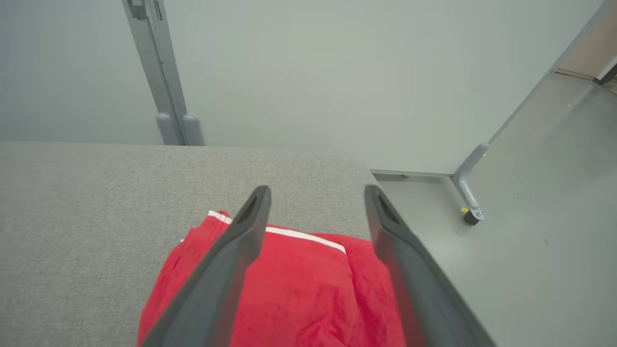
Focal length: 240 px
**Question:** Please report the distance between the lens and the point at 208,46. Give it in centimetres. Tell me briefly.
**Answer:** Close to 49.9 cm.

**Question:** Range to the point at 392,25, in centimetres? Tell me briefly.
**Answer:** Looks like 49.6 cm.

**Question:** Check whether the distance from the camera to the point at 455,74 exceeds 100 cm. (Y/N)
**Answer:** N

**Question:** Check which of the point at 122,312 and the point at 538,71 is farther from the camera. Tell me briefly.
**Answer:** The point at 538,71 is the farther one.

**Question:** which of the point at 398,268 and the point at 132,71 does the camera see from farther away
Tell me briefly.
**Answer:** The point at 132,71, by depth.

**Question:** Based on this photo, what's the distance between the point at 455,74 and the point at 398,268, in centimetres? Tell me briefly.
**Answer:** I'd say 66.9 cm.

**Question:** Report the point-to-point distance between the point at 392,25 and the point at 208,46. Give it in centimetres. Tell me briefly.
**Answer:** Approximately 39.0 cm.

